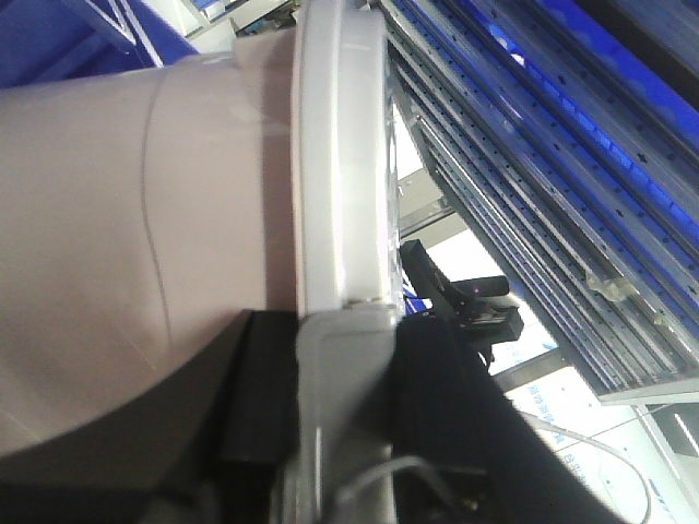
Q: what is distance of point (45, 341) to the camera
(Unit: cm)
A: 12
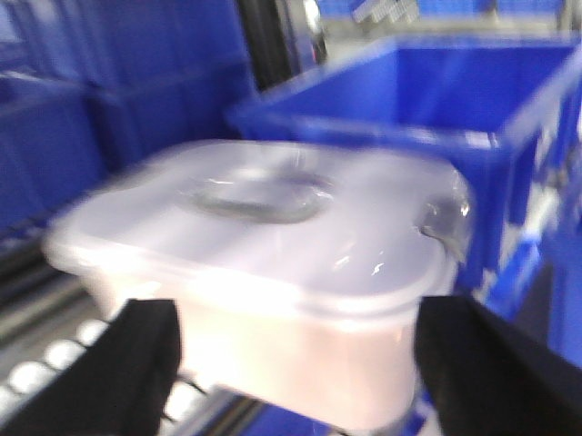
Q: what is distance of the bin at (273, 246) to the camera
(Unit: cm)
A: 30
